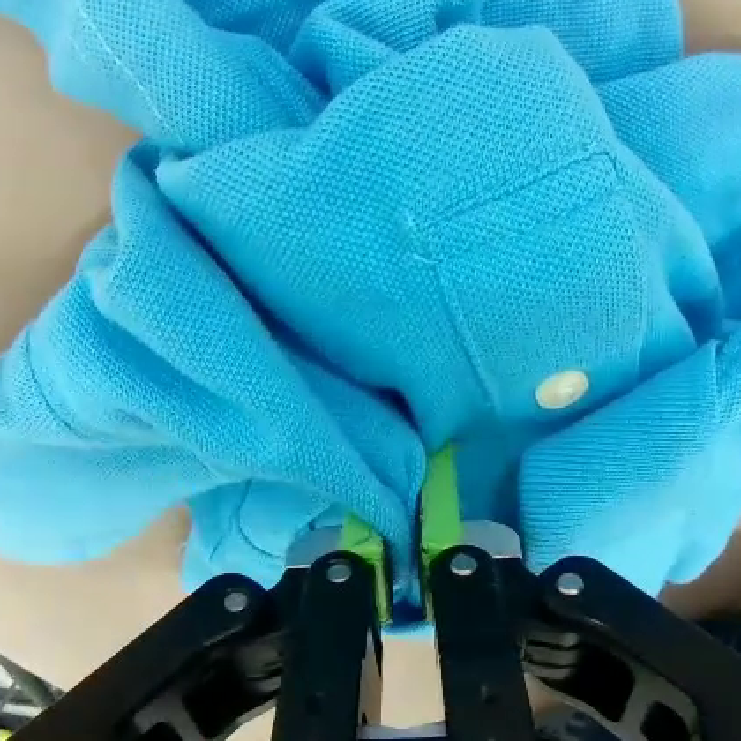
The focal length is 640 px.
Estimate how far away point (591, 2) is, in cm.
12.1
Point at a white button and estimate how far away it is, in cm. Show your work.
Pixel: (561, 389)
Edges: (536, 403), (586, 377)
Apparent span = √((586 - 536)² + (403 - 377)²) = 56 px
Physical span ≈ 1.2 cm
Depth = focal length · physical span / apparent span = 640 · 1.2 / 56 = 13.7 cm
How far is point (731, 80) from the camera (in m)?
0.127
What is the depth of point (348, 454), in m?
0.120
